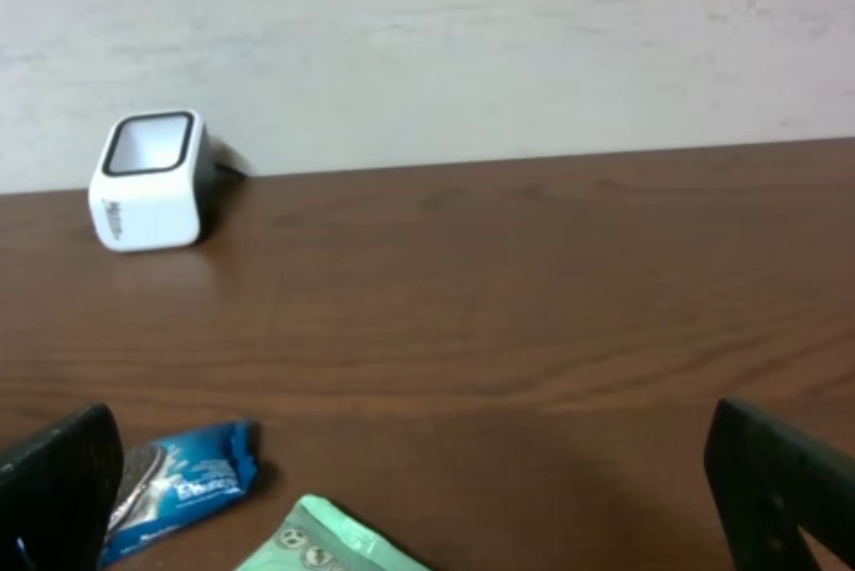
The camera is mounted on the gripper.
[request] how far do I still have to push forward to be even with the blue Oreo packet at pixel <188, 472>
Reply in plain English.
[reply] Projected onto the approach axis, the distance from the fingertips to the blue Oreo packet at pixel <188, 472> comes to 5.0 in.
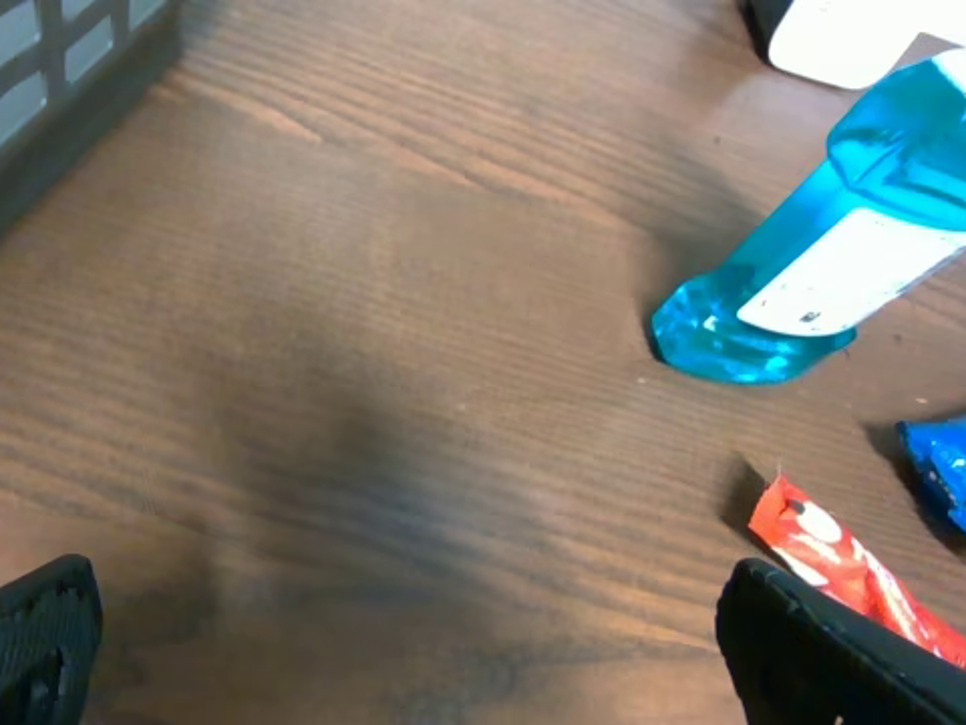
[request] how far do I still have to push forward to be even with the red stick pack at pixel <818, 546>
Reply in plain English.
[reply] Projected onto the approach axis, the distance from the fingertips to the red stick pack at pixel <818, 546> comes to 3.7 in.
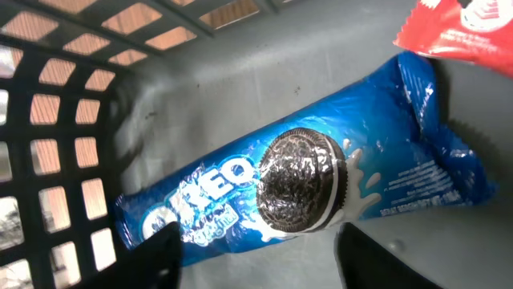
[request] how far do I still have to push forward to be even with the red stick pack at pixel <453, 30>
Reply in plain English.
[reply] Projected onto the approach axis, the distance from the fingertips to the red stick pack at pixel <453, 30> comes to 1.3 in.
